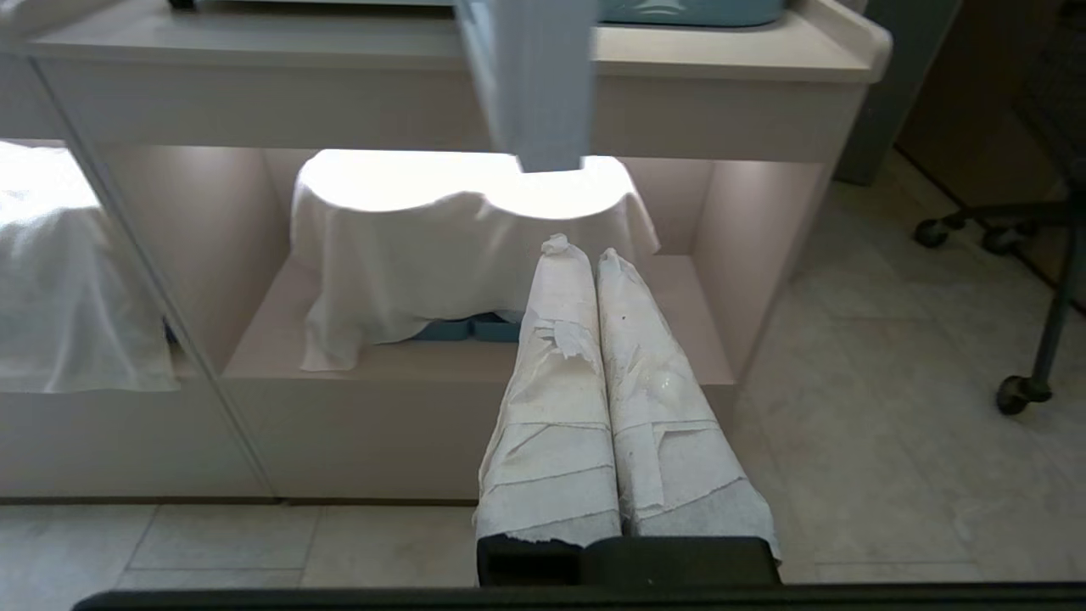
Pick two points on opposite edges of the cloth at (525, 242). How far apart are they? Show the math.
Real size ≈ 57.7 cm
Edge pixels: (302, 263), (654, 231)
Size in the image = √((654 - 302)² + (263 - 231)²) = 353 px
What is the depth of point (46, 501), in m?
1.089
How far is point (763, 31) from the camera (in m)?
0.627
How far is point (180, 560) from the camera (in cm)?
103.0
